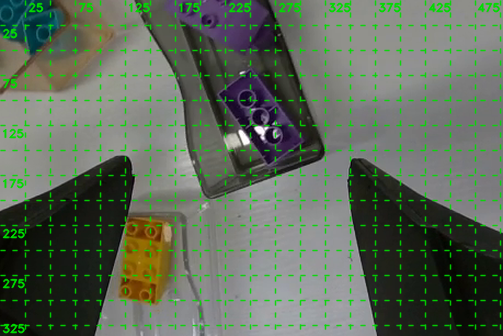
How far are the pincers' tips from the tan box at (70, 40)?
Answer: 9.4 inches.
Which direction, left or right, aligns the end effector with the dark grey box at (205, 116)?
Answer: Left.
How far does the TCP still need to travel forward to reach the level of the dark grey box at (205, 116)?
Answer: 4.6 inches.
